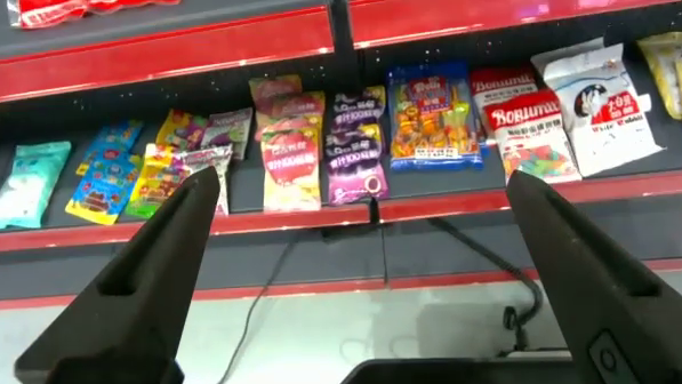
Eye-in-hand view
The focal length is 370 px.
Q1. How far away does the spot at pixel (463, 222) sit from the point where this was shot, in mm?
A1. 1035 millimeters

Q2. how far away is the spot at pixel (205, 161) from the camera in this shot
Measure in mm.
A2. 766 millimeters

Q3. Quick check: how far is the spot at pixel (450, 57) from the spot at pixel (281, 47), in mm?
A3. 518 millimeters

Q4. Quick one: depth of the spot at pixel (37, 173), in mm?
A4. 785 millimeters

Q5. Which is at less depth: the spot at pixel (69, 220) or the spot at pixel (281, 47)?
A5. the spot at pixel (281, 47)

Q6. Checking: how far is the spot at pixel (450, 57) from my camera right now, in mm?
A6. 758 millimeters

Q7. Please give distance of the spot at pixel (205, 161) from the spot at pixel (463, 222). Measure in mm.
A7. 689 millimeters

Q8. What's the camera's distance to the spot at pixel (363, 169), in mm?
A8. 693 millimeters

